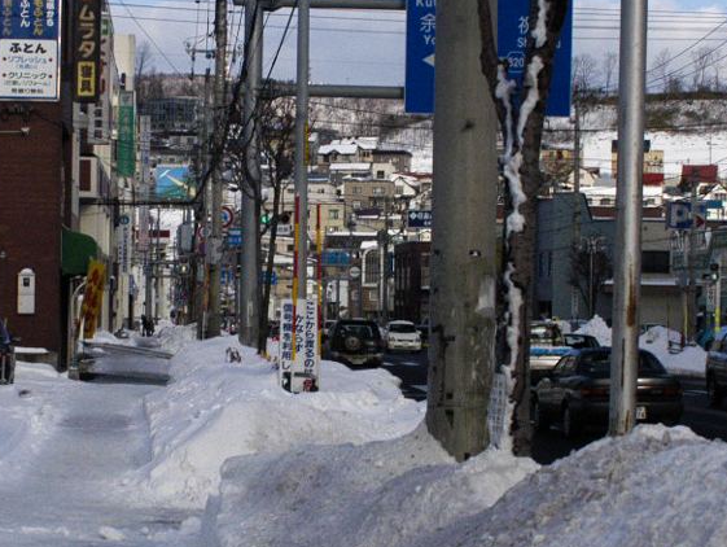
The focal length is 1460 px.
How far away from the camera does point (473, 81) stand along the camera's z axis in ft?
33.6

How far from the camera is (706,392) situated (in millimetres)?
40064

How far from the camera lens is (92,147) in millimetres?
69504

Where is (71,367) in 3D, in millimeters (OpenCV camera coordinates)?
(-8234, 2656, 41761)

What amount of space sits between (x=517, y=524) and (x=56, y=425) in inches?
776

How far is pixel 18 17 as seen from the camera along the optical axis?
125ft

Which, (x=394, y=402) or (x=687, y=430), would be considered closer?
(x=687, y=430)

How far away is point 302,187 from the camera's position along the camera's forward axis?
77.6 ft

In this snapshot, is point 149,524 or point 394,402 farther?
point 394,402

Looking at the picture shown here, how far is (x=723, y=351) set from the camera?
34.4 meters

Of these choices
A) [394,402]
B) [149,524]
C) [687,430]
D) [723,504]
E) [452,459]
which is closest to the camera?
[723,504]

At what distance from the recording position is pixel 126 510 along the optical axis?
47.6 ft

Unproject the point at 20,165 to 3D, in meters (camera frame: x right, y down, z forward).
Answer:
(-9.83, -3.10, 42.34)

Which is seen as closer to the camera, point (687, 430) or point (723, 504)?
point (723, 504)

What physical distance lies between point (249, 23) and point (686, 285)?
144ft

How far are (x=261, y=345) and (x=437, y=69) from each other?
26.3 m

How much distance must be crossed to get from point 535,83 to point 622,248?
1707 millimetres

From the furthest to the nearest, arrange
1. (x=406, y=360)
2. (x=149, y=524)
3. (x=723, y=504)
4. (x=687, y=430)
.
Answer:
1. (x=406, y=360)
2. (x=149, y=524)
3. (x=687, y=430)
4. (x=723, y=504)

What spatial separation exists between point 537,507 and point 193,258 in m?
66.0

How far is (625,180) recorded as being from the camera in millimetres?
8069

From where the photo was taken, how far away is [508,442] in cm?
891

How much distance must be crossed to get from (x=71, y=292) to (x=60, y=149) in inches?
205

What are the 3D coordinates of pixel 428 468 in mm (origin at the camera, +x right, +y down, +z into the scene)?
(368, 1101, 8273)
